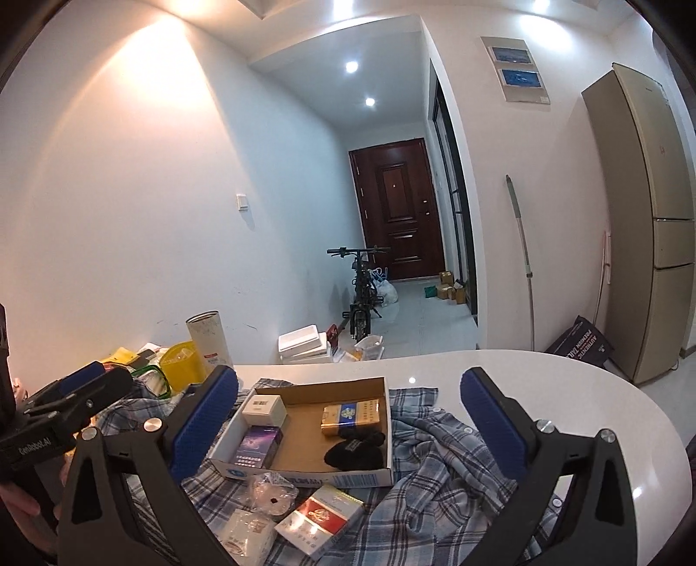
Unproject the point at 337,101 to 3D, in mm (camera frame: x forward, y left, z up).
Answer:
(2498, 104, 2167)

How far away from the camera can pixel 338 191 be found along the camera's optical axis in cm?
320.5

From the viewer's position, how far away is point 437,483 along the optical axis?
8.74 inches

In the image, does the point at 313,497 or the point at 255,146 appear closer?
the point at 313,497

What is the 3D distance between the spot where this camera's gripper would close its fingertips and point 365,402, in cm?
29.1

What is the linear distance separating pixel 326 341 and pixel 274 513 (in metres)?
1.365

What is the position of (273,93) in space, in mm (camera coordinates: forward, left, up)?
(1710, 604, 1630)

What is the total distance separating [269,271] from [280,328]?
1.240ft

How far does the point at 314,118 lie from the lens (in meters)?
2.595

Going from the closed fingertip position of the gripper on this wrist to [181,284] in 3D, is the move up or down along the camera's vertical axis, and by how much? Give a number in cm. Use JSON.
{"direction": "up", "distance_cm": 6.5}

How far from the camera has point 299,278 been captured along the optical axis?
2.019 meters

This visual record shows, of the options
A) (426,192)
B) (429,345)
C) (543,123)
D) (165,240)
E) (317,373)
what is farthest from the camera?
(426,192)

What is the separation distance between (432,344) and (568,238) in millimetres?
1372

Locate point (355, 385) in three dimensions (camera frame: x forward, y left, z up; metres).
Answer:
(0.421, -0.014, -0.156)

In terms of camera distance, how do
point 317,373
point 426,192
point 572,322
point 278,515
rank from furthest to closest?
point 426,192
point 572,322
point 317,373
point 278,515

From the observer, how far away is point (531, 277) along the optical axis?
4.012 feet

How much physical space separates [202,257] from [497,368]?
1.180 meters

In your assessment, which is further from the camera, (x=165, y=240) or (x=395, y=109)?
(x=395, y=109)

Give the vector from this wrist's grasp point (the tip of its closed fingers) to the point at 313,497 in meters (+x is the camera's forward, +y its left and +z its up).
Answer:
(0.103, 0.039, -0.195)

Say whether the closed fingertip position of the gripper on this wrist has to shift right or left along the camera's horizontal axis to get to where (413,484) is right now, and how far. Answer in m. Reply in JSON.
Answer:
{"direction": "right", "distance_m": 0.072}

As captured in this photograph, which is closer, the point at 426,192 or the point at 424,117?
the point at 424,117

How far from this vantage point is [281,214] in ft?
5.948

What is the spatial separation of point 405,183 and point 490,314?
3047 millimetres

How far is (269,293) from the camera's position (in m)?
1.606

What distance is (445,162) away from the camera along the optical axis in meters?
2.708

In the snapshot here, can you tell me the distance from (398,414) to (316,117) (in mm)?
3212

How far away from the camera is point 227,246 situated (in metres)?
1.251
